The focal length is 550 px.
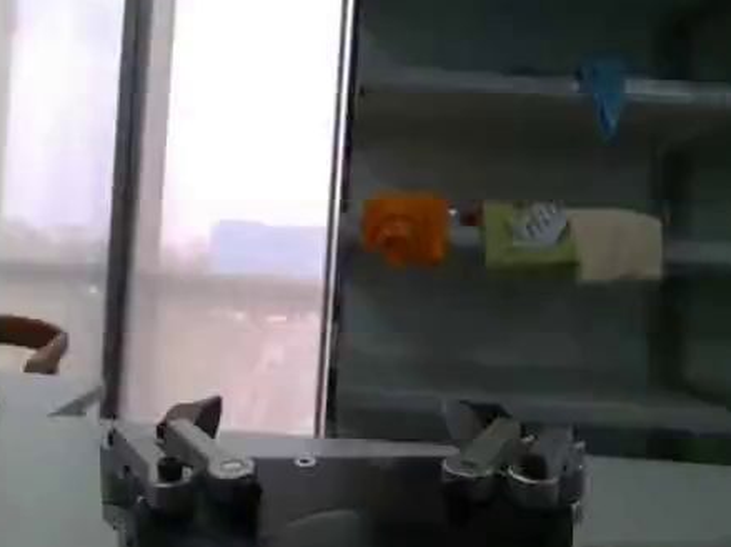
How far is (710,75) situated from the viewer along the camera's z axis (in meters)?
1.48

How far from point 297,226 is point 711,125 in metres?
1.14

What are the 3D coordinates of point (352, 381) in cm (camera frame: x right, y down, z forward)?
(-3.5, 24.7, 126.1)

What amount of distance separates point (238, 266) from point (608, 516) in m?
1.42

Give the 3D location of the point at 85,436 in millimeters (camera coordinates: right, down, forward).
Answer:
(-307, 179, 570)

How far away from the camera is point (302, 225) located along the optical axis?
1763 mm

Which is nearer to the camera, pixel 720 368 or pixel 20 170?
pixel 720 368

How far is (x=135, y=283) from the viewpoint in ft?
5.78

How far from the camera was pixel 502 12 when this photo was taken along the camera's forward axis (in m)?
1.62

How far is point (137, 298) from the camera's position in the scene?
176.1 centimetres

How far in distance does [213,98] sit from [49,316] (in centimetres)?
92.3

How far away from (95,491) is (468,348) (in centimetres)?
126.5

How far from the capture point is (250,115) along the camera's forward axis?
5.790ft

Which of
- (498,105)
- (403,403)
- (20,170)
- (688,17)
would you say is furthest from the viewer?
(20,170)

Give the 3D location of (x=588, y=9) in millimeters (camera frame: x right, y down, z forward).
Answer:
(629, -756, 1642)

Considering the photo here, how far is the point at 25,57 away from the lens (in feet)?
5.70

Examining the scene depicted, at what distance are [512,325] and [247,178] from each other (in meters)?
0.93

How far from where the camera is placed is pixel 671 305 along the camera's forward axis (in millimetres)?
1594

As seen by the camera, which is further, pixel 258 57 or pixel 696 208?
pixel 258 57

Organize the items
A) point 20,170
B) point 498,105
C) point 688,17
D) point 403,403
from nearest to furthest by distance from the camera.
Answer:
1. point 403,403
2. point 498,105
3. point 688,17
4. point 20,170

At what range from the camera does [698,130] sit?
1.49 metres

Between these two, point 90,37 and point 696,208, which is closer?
point 696,208

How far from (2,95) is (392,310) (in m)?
1.50
